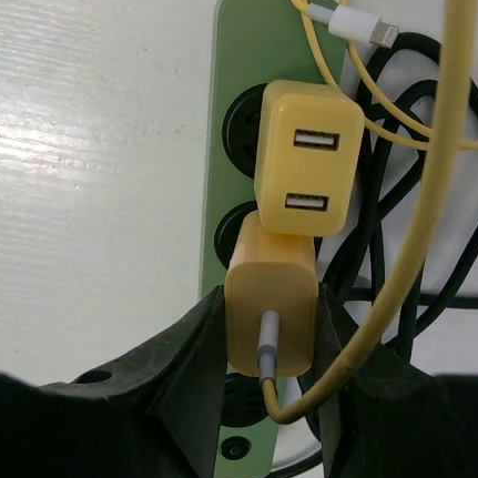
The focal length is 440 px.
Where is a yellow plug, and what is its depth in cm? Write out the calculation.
Pixel: (272, 276)
Edge pixels: (224, 293), (317, 295)
Size in pixels = sqrt((317 - 224)**2 + (295 - 293)**2) = 93 px
Physical size ~ 2.7 cm
Distance = focal length * physical size / size in pixels = 440 * 2.7 / 93 = 12.8 cm
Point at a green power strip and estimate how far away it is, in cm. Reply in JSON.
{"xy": [260, 38], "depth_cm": 14.7}
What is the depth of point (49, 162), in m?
0.181
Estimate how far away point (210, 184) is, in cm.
17.0
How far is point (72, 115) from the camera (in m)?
0.175
